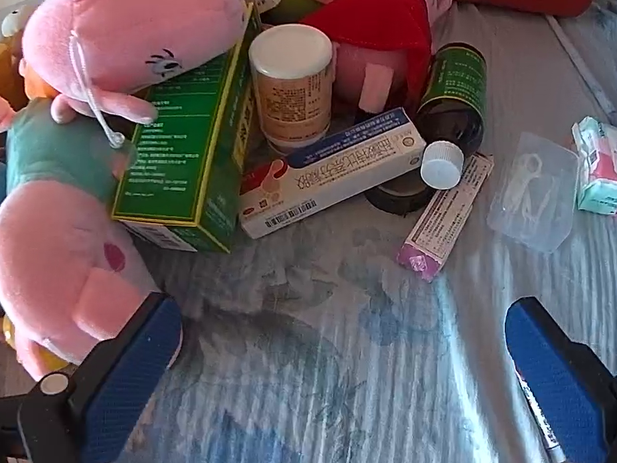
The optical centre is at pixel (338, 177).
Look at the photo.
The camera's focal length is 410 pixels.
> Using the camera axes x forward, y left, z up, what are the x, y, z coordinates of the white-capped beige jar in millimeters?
(230, 27, 58)
